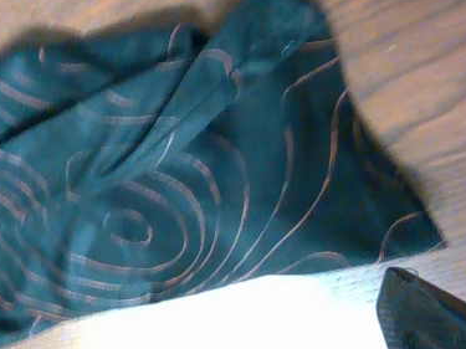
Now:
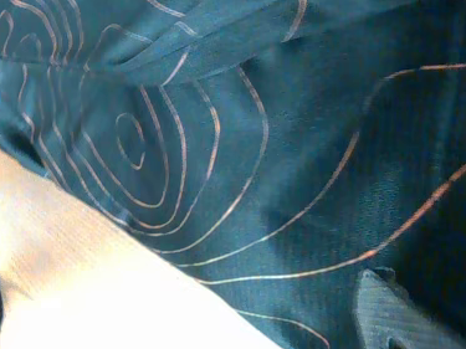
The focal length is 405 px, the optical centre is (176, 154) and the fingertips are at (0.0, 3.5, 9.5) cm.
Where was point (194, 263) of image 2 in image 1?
[233, 270]
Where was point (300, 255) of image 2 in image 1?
[296, 208]
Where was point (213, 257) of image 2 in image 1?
[245, 253]
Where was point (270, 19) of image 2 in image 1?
[222, 92]
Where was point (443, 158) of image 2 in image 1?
[324, 118]
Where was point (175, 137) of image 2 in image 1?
[177, 196]
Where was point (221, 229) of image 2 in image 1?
[244, 228]
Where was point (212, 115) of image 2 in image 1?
[197, 165]
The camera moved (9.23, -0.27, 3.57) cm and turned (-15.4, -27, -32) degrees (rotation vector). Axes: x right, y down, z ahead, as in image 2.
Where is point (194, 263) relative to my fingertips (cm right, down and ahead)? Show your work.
In image 1: (233, 270)
Lens distortion: small
Without the rotation = (233, 270) rotated by (15.4, 27, 32) degrees = (386, 241)
Shift in x = 386 - 194 = 192 px
Pixels from centre = 386 - 176 = 210 px
Depth = (focal length · move right - pixels from centre · move ahead) / shift = (405 · 9.23 - 210 · 3.57) / 192 = (3738.15 - 749.7) / 192 = 2988.45 / 192 = 15.6 cm
Right of the camera = (x - centre x) · depth / focal length = (194 - 176) · 15.6 / 405 = 0.7 cm
Down from the camera = (y - centre y) · depth / focal length = (263 - 154) · 15.6 / 405 = 4.2 cm
Offset = (right, down, depth) - fingertips = (0.7, 4.2, 15.6) - (0.0, 3.5, 9.5) = (0.7, 0.7, 6.1) cm
Would closing now pinch that exact spot? no
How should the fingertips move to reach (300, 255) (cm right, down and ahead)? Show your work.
In image 1: (296, 208)
Lens distortion: small
Without the rotation = (296, 208) rotated by (15.4, 27, 32) degrees = (507, 234)
Shift in x = 507 - 300 = 207 px
Pixels from centre = 507 - 176 = 331 px
Depth = (focal length · move right - pixels from centre · move ahead) / shift = (405 · 9.23 - 331 · 3.57) / 207 = (3738.15 - 1181.67) / 207 = 2556.48 / 207 = 12.4 cm
Right of the camera = (x - centre x) · depth / focal length = (300 - 176) · 12.4 / 405 = 3.8 cm
Down from the camera = (y - centre y) · depth / focal length = (255 - 154) · 12.4 / 405 = 3.1 cm
Offset = (right, down, depth) - fingertips = (3.8, 3.1, 12.4) - (0.0, 3.5, 9.5) = (3.8, -0.4, 2.9) cm
Would closing now pinch that exact spot? no
